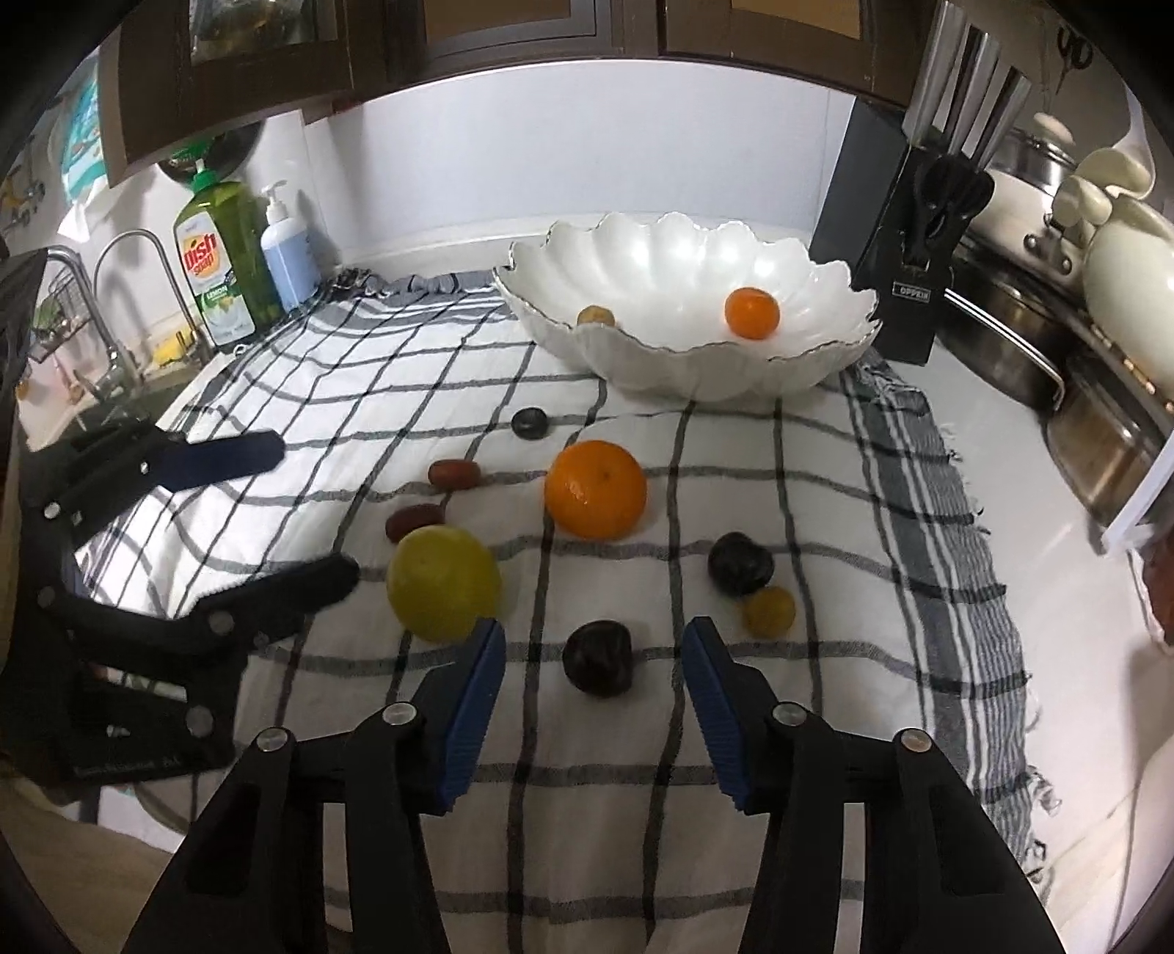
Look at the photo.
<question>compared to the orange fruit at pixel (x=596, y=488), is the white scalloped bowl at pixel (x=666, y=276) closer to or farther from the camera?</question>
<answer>farther</answer>
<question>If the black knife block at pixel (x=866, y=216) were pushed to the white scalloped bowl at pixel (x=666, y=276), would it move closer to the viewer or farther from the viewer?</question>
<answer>farther</answer>
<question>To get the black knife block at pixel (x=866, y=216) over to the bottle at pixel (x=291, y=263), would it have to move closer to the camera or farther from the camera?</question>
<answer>farther</answer>
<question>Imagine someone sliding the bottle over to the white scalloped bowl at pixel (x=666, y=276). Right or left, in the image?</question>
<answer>right</answer>
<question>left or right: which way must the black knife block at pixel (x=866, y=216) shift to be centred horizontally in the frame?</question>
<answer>left</answer>
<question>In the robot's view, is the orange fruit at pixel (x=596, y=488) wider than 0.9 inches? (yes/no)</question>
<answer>Yes</answer>
